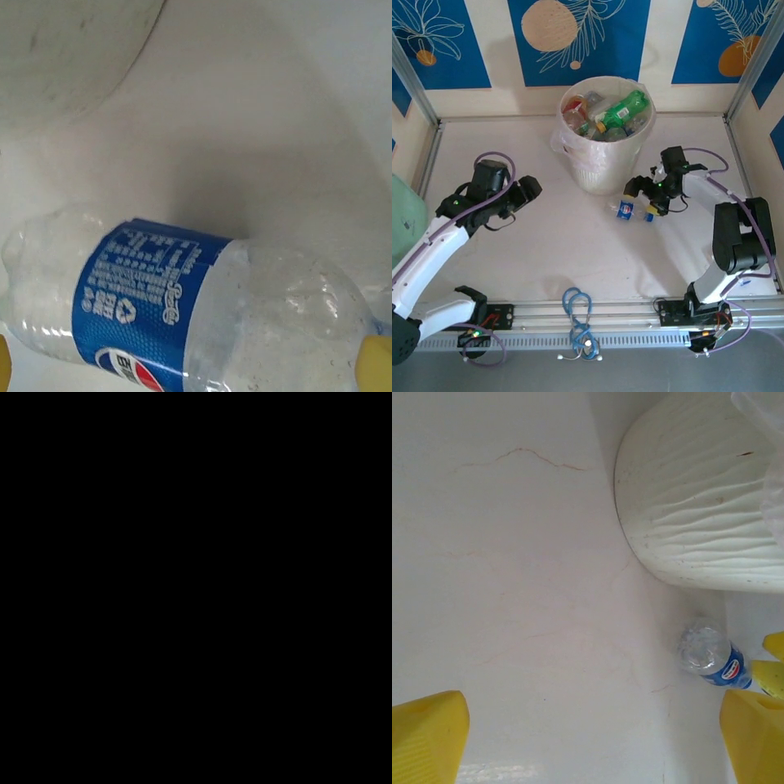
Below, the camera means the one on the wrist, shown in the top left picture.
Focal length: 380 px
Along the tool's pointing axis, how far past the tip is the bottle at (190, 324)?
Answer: 0.4 in
